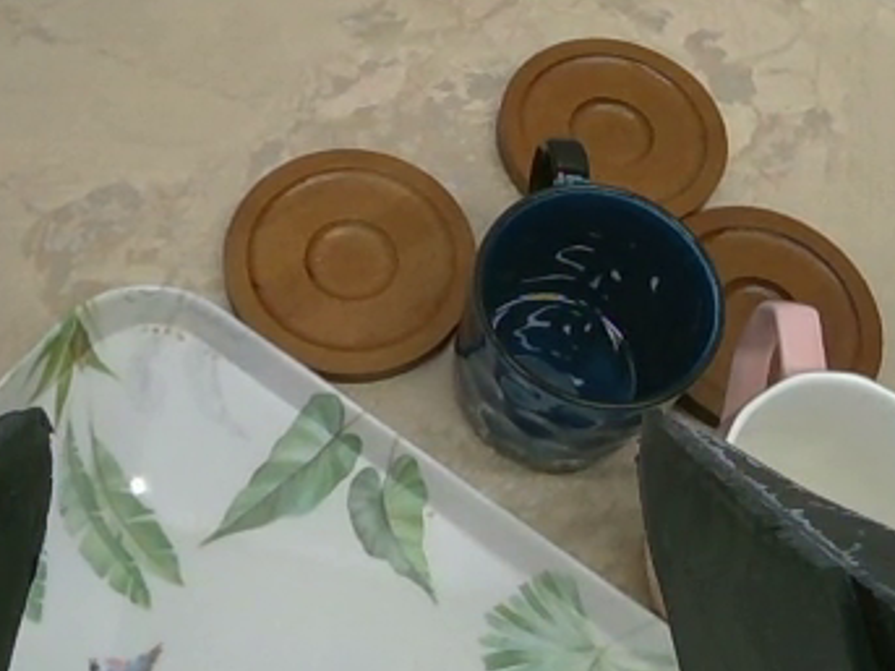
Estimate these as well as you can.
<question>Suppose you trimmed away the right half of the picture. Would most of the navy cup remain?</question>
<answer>No.</answer>
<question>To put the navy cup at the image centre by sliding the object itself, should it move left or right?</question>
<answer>Left.</answer>
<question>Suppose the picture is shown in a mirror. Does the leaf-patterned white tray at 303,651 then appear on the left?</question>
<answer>No.</answer>
